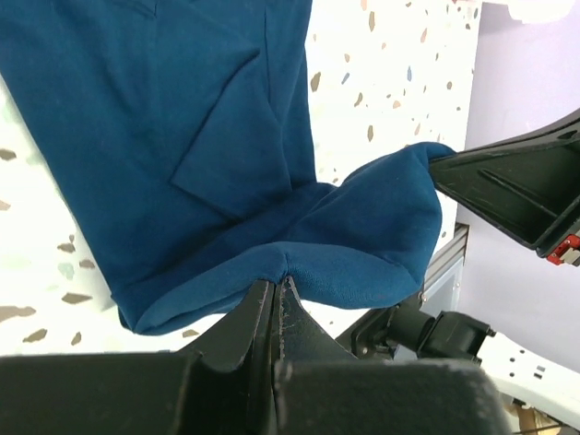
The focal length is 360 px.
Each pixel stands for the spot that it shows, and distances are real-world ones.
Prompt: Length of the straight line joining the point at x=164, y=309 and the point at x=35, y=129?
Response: ~12.5 cm

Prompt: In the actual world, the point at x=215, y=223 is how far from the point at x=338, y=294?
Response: ~16.1 cm

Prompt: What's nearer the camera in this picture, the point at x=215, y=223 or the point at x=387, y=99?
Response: the point at x=215, y=223

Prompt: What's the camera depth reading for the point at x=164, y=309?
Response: ~21.8 cm

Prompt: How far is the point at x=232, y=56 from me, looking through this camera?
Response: ~27.0 cm

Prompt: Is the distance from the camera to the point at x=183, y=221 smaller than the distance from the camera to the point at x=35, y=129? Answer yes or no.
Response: no

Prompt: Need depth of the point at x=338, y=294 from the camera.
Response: ~16.3 cm

